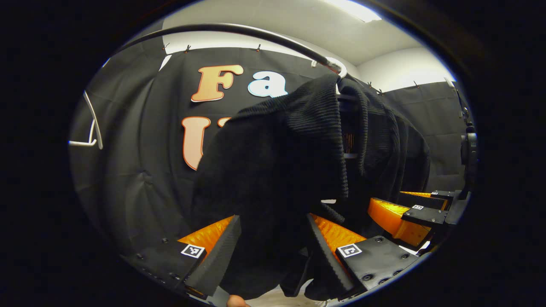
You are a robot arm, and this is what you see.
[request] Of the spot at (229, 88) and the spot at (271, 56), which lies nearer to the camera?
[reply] The spot at (229, 88)
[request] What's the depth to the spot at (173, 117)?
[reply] 54.0 cm
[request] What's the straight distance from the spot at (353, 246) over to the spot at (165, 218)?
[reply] 85.8 cm
